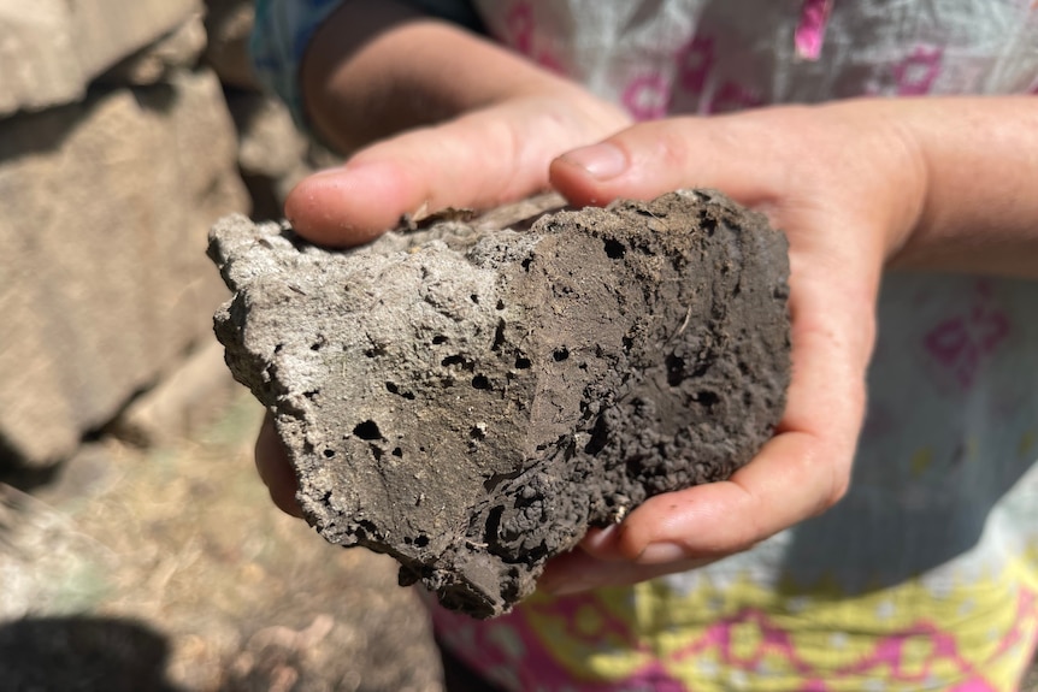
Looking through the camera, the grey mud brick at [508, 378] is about 38 cm away.
